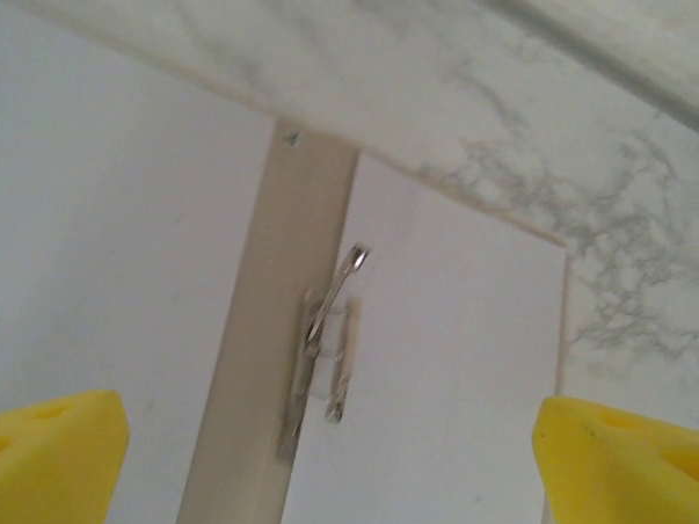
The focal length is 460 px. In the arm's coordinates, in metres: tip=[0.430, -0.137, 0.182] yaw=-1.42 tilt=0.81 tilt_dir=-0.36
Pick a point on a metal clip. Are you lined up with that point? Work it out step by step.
Metal clip: at (320, 319)
Where the gripper would land, going straight down: (189, 377)
Error right in the picture ≈ 0.075 m
Error up in the picture ≈ 0.034 m
Picture right, in the arm's axes = (cos(yaw), sin(yaw)) = (cos(-1.42), sin(-1.42)) = (0.150, -0.989)
Picture up, in the arm's axes = (-sin(yaw), cos(yaw)) = (0.989, 0.150)
Move = error right * picture right + error up * picture up = 0.075 * (0.150, -0.989) + 0.034 * (0.989, 0.150) = (0.045, -0.069) m
Target = tip + move = (0.430, -0.137) + (0.045, -0.069) = (0.475, -0.206) m
Distance to move = sqrt(0.045^2 + (-0.069)^2) = 0.082 m
Lined up (within 0.02 m)? 0.082 >= 0.02, so no
